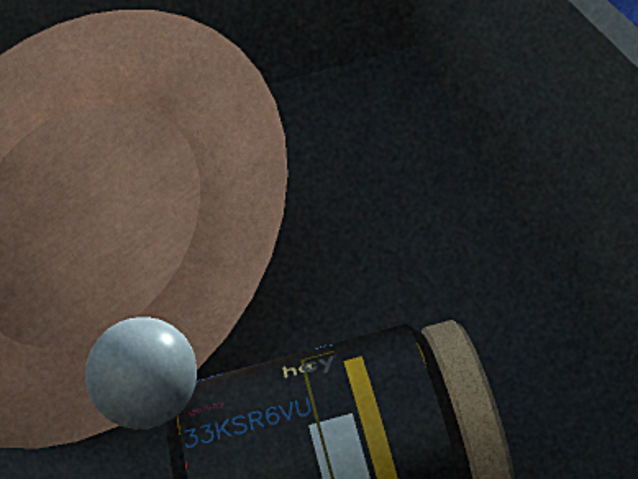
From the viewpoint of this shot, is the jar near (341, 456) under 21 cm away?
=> no
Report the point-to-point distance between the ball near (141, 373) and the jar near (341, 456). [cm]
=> 7.5 cm
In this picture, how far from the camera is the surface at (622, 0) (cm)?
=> 75.1 cm
